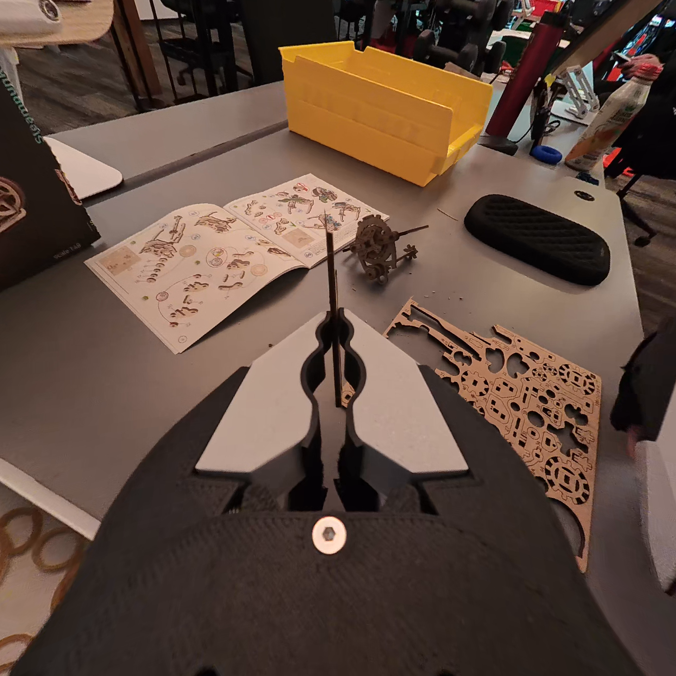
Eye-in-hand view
- the dark red post at [519, 73] camera depth: 25.8 in
- the spot at pixel [625, 626] or the spot at pixel [75, 4] in front: The spot at pixel [625, 626]
- the spot at pixel [151, 331] vs the spot at pixel [589, 345] closest: The spot at pixel [151, 331]
- sensor-to-grey tabletop at [110, 365] distance: 8.0 in
- the dark red post at [519, 73]–the grey tabletop at [110, 365] distance: 38.2 in
- depth at the spot at pixel [421, 444]: 2.8 in
- the spot at pixel [625, 626] / the spot at pixel [151, 331] distance: 13.9 in
